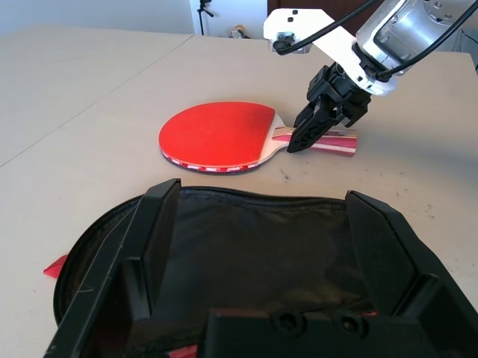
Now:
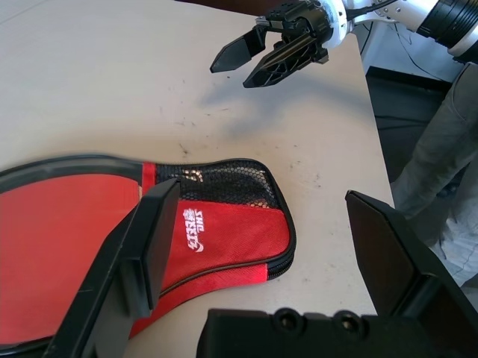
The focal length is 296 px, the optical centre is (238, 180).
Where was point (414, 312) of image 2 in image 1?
on the gripper
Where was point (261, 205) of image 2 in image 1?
hidden
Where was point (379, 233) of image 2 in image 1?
on the gripper
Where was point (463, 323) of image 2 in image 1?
on the gripper
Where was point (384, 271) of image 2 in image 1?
on the gripper
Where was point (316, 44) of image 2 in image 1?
moved
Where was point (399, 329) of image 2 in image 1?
on the gripper
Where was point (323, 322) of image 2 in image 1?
on the gripper
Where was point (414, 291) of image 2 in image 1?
on the gripper
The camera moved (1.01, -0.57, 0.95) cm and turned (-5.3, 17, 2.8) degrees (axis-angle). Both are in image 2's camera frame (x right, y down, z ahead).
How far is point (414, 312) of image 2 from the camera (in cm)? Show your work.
In image 1: it moves with the camera, so can't triangulate
Estimated depth ~ 8.2 cm
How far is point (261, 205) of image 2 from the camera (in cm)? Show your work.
In image 1: hidden, so can't triangulate
Estimated depth ~ 27.0 cm
